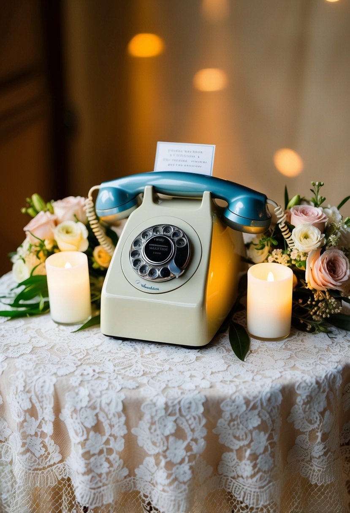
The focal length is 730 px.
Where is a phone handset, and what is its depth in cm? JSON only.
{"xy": [178, 185], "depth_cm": 90.3}
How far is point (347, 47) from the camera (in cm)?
120.9
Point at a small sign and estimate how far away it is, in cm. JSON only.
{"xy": [185, 157], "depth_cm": 93.3}
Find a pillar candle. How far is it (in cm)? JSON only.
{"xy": [269, 301], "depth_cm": 86.2}
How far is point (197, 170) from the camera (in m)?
0.927
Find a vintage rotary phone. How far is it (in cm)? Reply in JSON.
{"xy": [173, 253], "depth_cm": 85.7}
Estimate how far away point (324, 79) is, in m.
1.252
